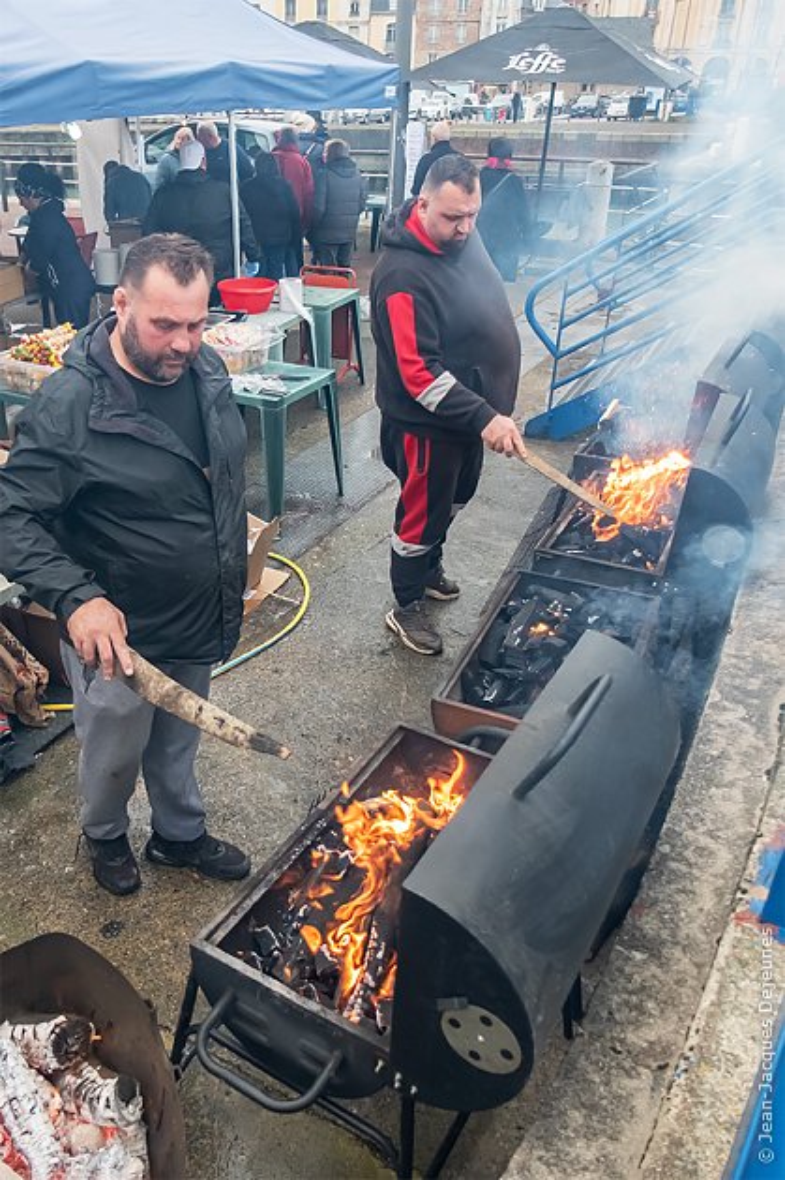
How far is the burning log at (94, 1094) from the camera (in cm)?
229.6
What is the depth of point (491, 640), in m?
3.881
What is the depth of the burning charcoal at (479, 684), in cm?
369.2
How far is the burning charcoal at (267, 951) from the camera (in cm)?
247.5
